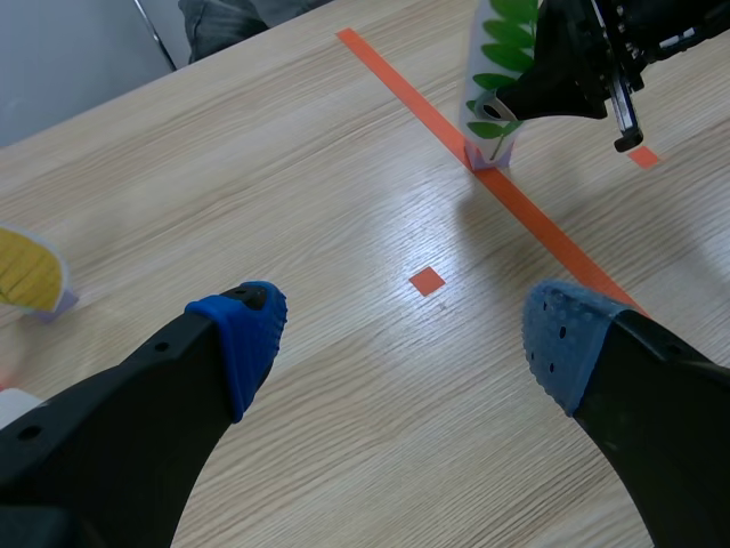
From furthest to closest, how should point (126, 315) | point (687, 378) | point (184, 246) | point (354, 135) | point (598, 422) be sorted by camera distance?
point (354, 135) → point (184, 246) → point (126, 315) → point (598, 422) → point (687, 378)

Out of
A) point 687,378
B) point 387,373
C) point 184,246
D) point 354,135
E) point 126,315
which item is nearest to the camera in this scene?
point 687,378

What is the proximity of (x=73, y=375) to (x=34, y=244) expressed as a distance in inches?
3.96

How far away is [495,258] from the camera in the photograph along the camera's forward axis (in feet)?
1.127

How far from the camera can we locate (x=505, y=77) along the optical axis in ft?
0.939

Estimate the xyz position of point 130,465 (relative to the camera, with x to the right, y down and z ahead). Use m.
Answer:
(-0.040, 0.030, 0.074)

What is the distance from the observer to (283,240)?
0.376 meters

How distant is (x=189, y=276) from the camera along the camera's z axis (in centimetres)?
36.9

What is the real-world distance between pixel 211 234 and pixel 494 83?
25.5 cm

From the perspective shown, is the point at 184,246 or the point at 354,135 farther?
the point at 354,135

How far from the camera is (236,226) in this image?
0.389m

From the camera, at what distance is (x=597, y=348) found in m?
0.099

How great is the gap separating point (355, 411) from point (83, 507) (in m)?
0.242

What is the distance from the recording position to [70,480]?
62 mm

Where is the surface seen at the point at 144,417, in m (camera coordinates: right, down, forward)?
(-0.039, 0.023, 0.077)

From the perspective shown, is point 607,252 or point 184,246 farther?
point 184,246

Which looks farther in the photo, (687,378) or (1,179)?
(1,179)

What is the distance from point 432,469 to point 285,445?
0.096m

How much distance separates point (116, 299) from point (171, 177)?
0.132 meters

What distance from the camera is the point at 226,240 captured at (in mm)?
383

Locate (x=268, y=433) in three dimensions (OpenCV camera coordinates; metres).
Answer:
(-0.067, 0.100, 0.299)

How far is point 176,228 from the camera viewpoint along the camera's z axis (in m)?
0.396

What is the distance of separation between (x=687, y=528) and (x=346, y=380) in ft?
0.797
